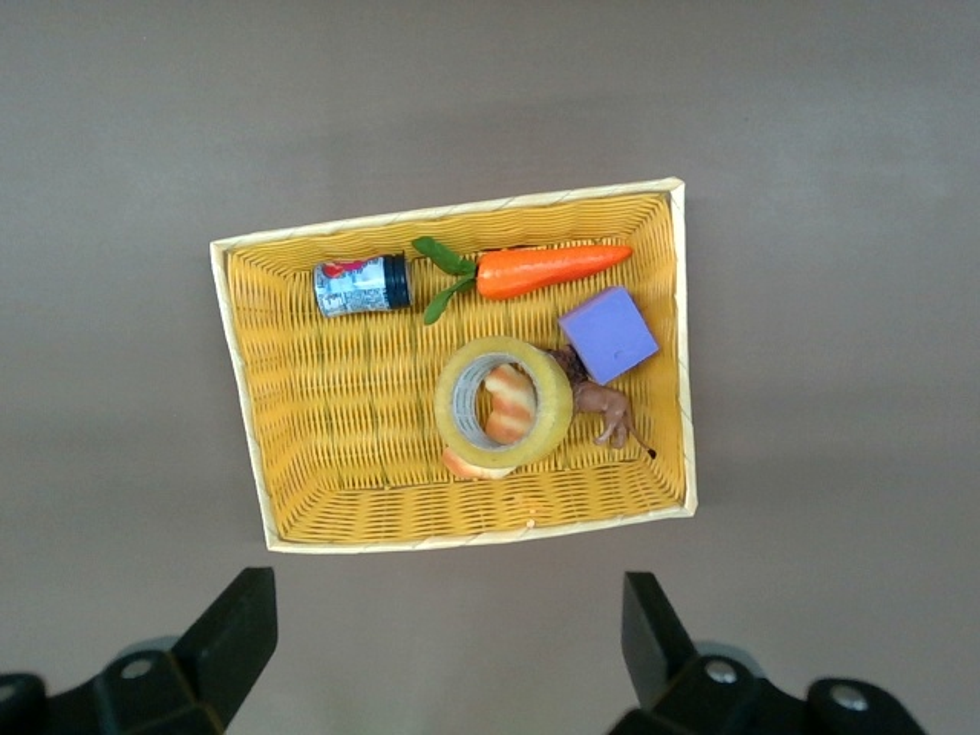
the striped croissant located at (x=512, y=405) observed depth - 535 millimeters
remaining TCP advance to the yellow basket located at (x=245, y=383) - 350 millimeters
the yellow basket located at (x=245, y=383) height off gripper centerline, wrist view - 8 millimeters up
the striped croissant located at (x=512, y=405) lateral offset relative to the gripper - 31 millimeters right
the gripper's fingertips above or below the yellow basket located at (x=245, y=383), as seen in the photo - below
